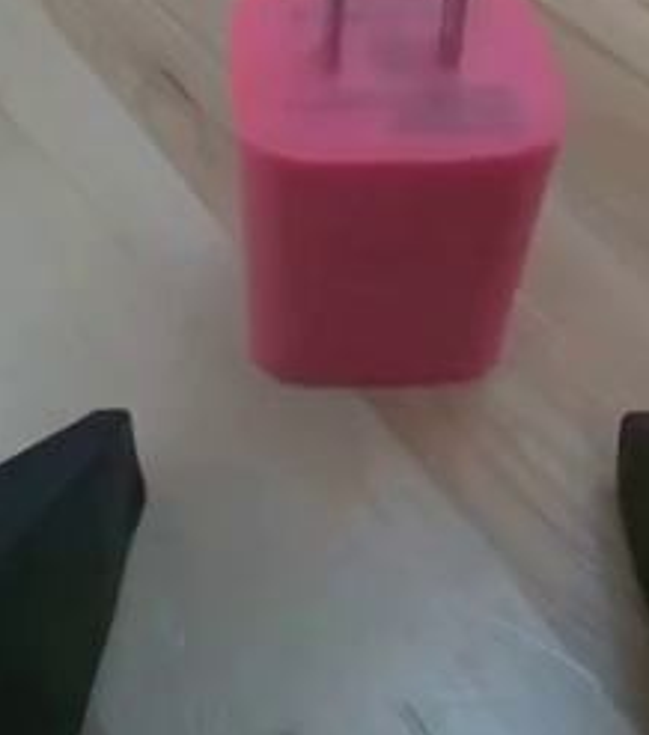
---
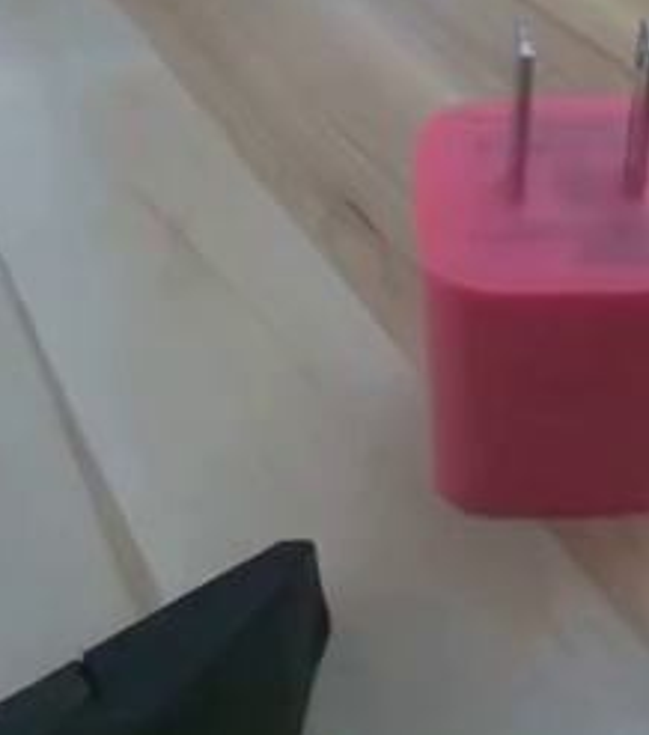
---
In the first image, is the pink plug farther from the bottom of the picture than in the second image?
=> yes
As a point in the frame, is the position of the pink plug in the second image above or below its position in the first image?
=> below
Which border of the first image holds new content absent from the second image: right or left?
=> right
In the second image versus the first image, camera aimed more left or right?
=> left
